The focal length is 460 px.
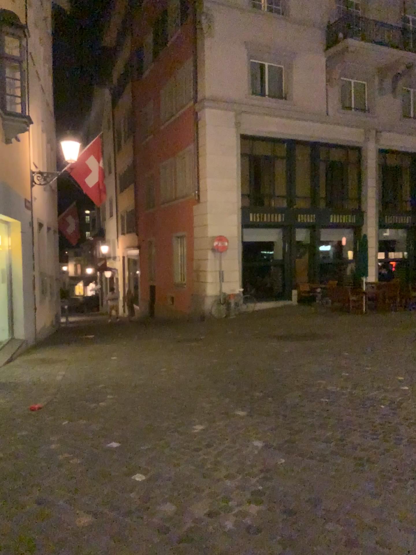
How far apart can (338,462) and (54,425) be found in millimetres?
2570

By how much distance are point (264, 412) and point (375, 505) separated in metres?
1.82

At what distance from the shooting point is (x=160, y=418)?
14.7 feet

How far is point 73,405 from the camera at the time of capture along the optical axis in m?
4.92

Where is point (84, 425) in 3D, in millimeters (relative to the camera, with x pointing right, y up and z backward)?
(-1145, -1432, -4324)

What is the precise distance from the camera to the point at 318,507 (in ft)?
9.27

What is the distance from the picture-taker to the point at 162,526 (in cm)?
266

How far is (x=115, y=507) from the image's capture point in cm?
288

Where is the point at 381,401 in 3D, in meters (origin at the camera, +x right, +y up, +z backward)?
(1.80, -1.34, -4.79)

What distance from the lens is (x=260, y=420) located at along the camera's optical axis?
4.35 m

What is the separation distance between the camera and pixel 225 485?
10.2 ft

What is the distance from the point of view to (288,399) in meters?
4.97

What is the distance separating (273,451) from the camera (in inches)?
144

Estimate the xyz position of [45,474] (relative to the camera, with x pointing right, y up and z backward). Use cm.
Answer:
(-117, -147, -334)
